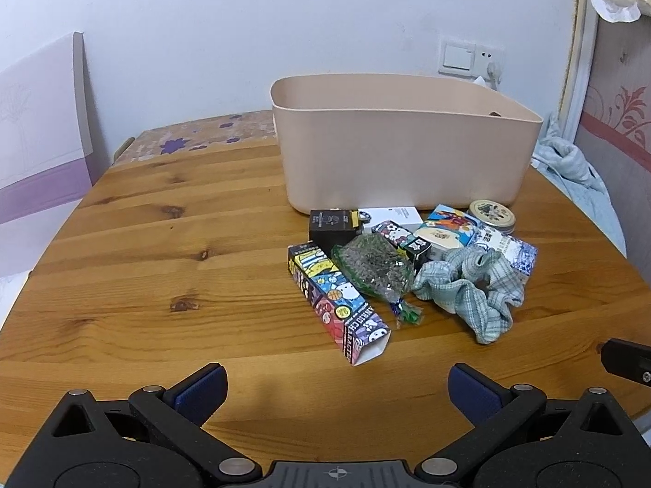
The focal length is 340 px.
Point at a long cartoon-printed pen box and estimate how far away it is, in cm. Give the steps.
Position in the image: (343, 310)
Opposite edges: (317, 314), (352, 286)
Size in the image = sqrt((352 - 317)^2 + (314 - 286)^2) = 45 px
Real size ≈ 3.4 cm
Depth = focal length * real size / size in the image = 340 * 3.4 / 45 = 25.7 cm
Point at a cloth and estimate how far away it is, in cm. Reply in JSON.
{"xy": [448, 281], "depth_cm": 24.8}
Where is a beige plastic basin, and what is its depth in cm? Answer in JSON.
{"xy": [361, 139], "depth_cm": 28.2}
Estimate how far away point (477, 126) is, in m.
0.280
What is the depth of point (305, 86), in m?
0.408
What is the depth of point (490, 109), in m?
0.407
